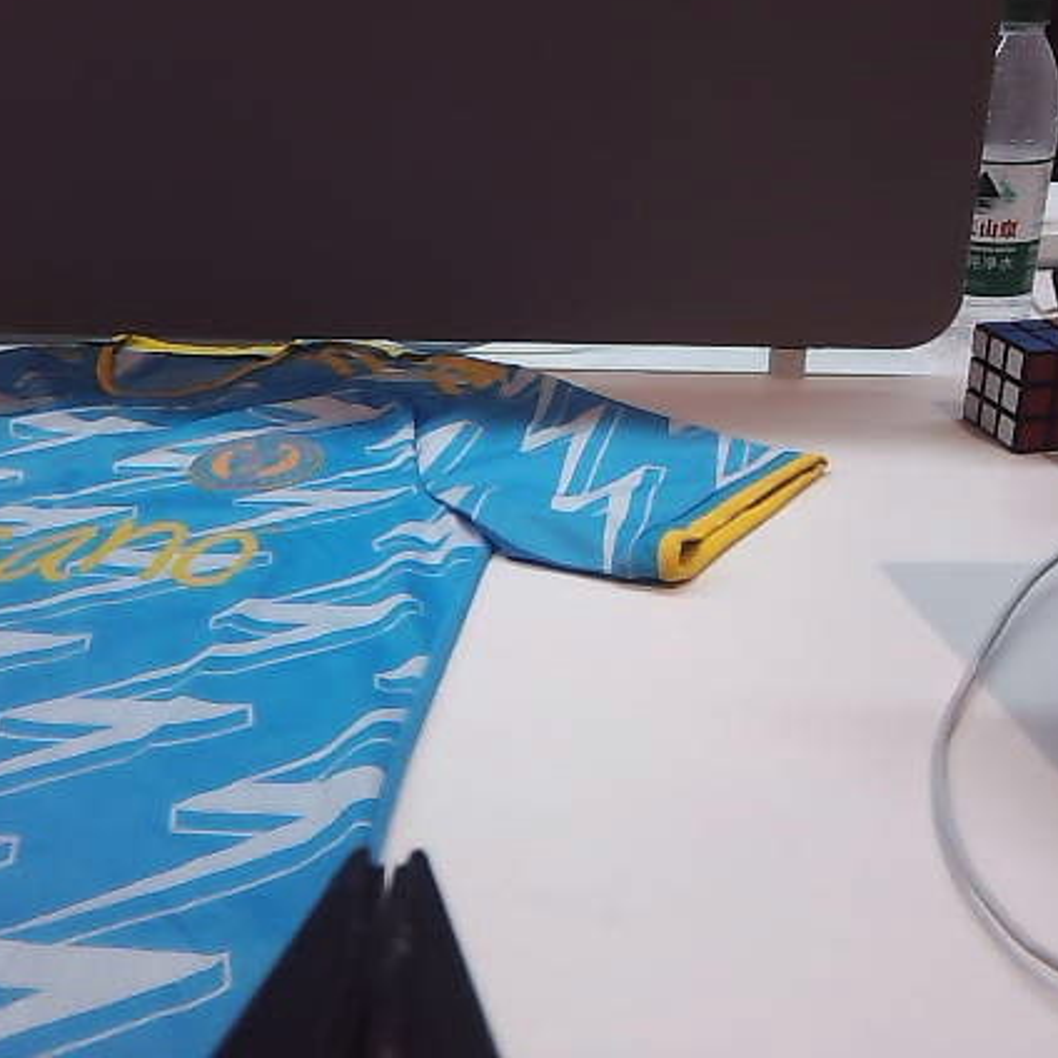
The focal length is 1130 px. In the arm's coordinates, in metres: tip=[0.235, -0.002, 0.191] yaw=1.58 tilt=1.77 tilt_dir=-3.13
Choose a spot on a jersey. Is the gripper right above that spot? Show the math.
Jersey: pixel (73, 652)
Where the gripper would land: below the image
Gap right in the image ~ -0.175 m
Gap up in the image ~ 0.327 m
Image right, in the arm's axes = (cos(yaw), sin(yaw)) = (cos(1.58), sin(1.58)) = (-0.009, 1.000)
Image up, in the arm's axes = (-sin(yaw), cos(yaw)) = (-1.000, -0.009)
Move = gap right * image right + gap up * image up = -0.175 * (-0.009, 1.000) + 0.327 * (-1.000, -0.009) = (-0.325, -0.178) m
Goal = tip + move = (0.235, -0.002) + (-0.325, -0.178) = (-0.090, -0.180) m
Length of the move = sqrt((-0.325)**2 + (-0.178)**2) = 0.371 m
Lined up (within 0.02 m)? 0.371 >= 0.02, so no
